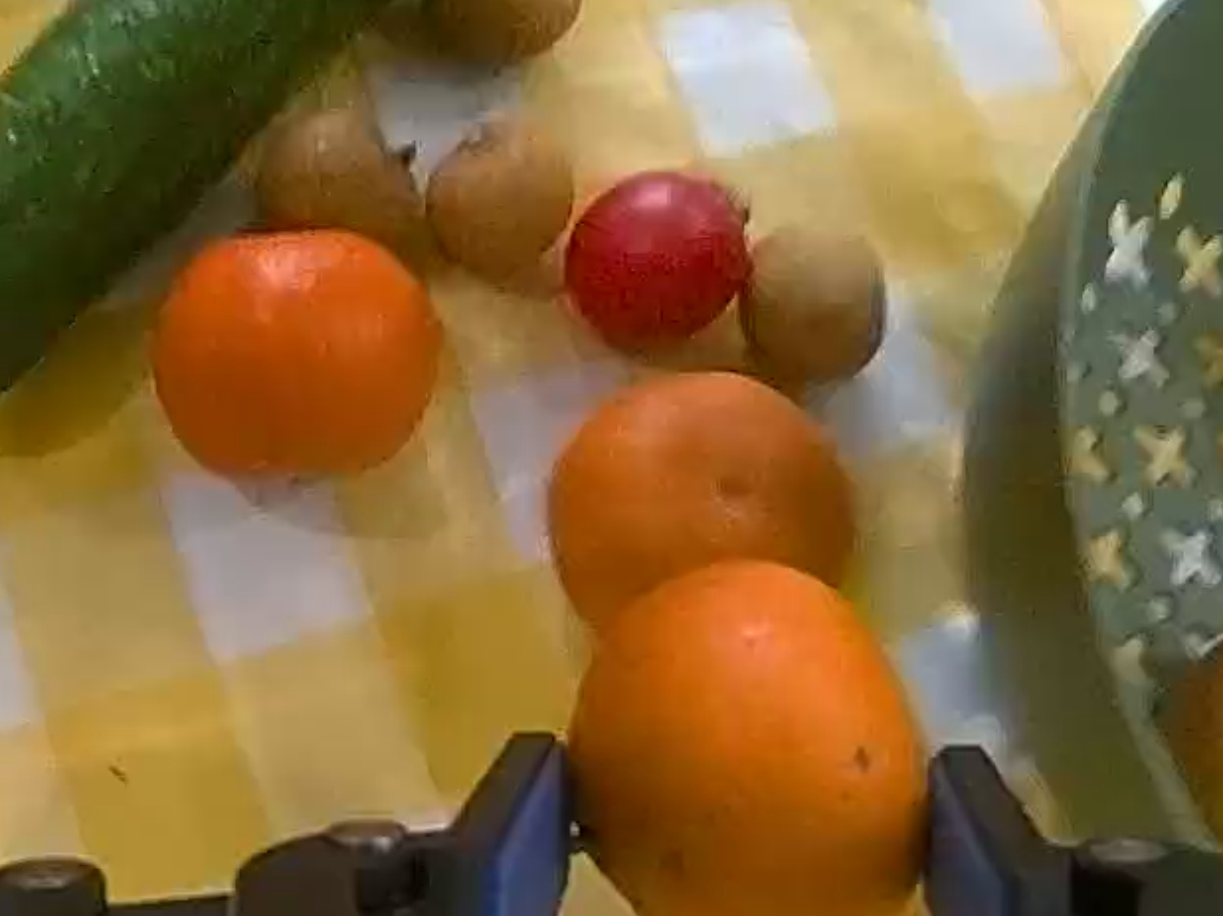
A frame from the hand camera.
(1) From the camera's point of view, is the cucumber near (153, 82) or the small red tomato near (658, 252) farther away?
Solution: the small red tomato
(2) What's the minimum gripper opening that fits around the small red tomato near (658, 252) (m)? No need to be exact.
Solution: Just about 0.03 m.
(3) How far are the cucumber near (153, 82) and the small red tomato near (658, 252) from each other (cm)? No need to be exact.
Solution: It comes to 9 cm.
